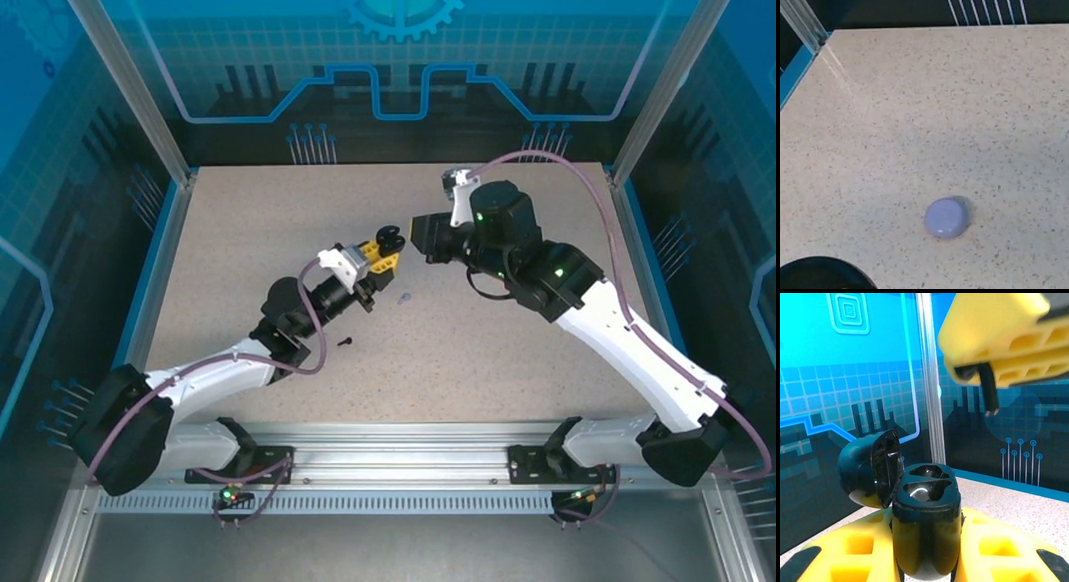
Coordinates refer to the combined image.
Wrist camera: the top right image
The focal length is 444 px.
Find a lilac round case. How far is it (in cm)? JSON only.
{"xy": [947, 218], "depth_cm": 49.7}
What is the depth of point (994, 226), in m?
0.487
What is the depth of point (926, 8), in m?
0.714
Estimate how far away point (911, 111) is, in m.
0.646
